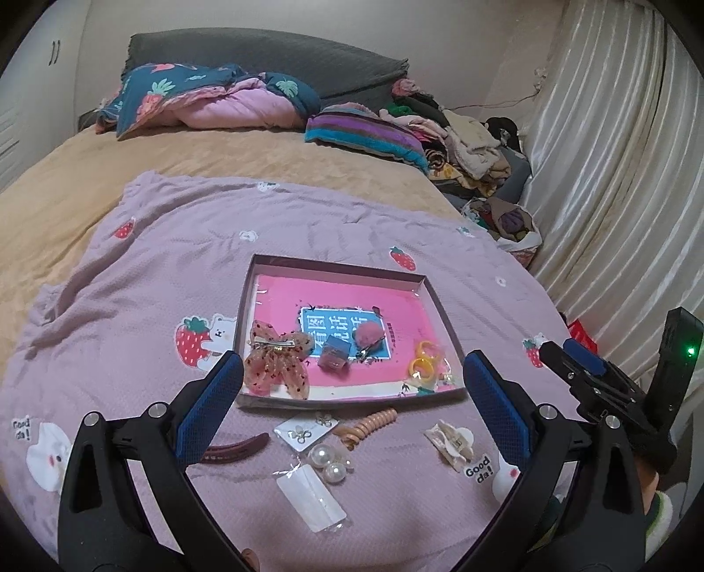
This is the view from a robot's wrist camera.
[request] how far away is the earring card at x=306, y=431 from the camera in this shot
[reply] 0.250 m.
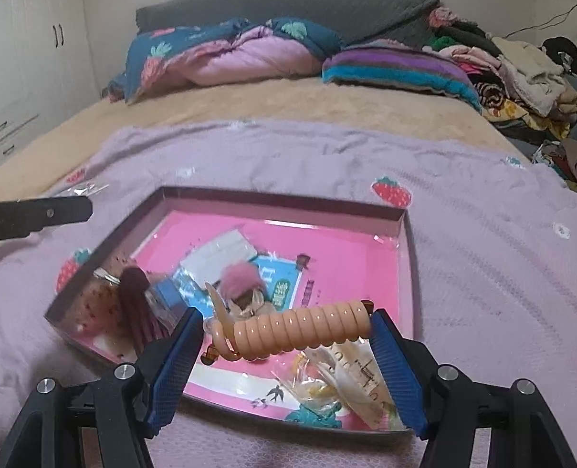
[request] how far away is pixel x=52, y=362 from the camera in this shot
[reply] 0.189 m.
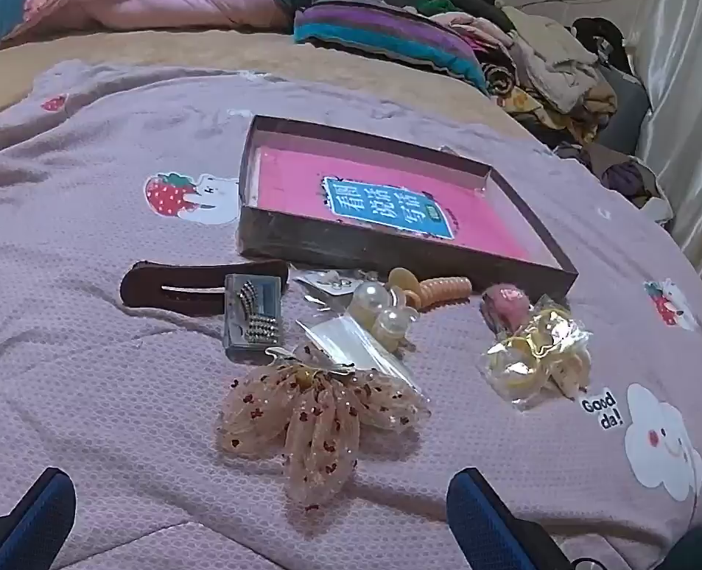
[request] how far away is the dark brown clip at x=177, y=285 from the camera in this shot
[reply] 0.264 m.
